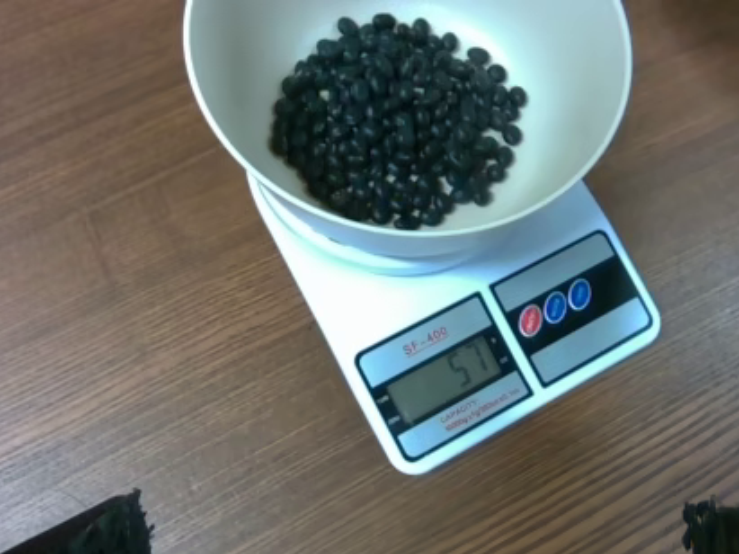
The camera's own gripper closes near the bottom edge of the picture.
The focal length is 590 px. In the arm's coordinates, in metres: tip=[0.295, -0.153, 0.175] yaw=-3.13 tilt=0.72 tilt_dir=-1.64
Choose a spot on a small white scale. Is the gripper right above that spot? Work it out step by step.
Small white scale: at (473, 333)
Spot straight below the gripper: (402, 499)
Error right in the picture ≈ 0.031 m
Error up in the picture ≈ 0.076 m
Picture right, in the arm's axes = (cos(yaw), sin(yaw)) = (cos(-3.13), sin(-3.13)) = (-1.000, -0.012)
Picture up, in the arm's axes = (-sin(yaw), cos(yaw)) = (0.012, -1.000)
Move = error right * picture right + error up * picture up = 0.031 * (-1.000, -0.012) + 0.076 * (0.012, -1.000) = (-0.030, -0.076) m
Goal = tip + move = (0.295, -0.153) + (-0.030, -0.076) = (0.265, -0.229) m
Length of the move = sqrt((-0.030)^2 + (-0.076)^2) = 0.082 m
Lined up (within 0.02 m)? 0.082 >= 0.02, so no
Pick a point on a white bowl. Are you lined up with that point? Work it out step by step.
White bowl: at (558, 42)
Spot straight below the gripper: (402, 499)
Error right in the picture ≈ 0.064 m
Error up in the picture ≈ 0.200 m
Picture right, in the arm's axes = (cos(yaw), sin(yaw)) = (cos(-3.13), sin(-3.13)) = (-1.000, -0.012)
Picture up, in the arm's axes = (-sin(yaw), cos(yaw)) = (0.012, -1.000)
Move = error right * picture right + error up * picture up = 0.064 * (-1.000, -0.012) + 0.200 * (0.012, -1.000) = (-0.062, -0.201) m
Goal = tip + move = (0.295, -0.153) + (-0.062, -0.201) = (0.233, -0.354) m
Length of the move = sqrt((-0.062)^2 + (-0.201)^2) = 0.210 m
Lined up (within 0.02 m)? 0.210 >= 0.02, so no
